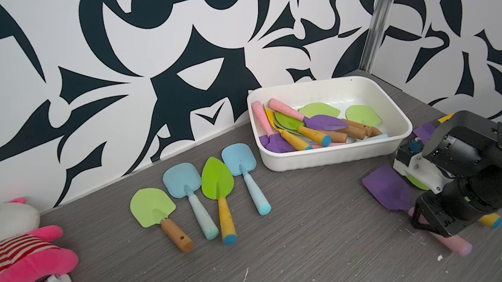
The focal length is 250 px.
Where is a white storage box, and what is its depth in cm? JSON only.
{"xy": [352, 91], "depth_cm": 69.6}
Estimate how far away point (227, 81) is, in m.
0.621
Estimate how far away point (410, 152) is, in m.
0.428
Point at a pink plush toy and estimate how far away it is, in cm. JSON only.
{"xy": [0, 252], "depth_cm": 37.3}
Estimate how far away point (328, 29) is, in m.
0.717
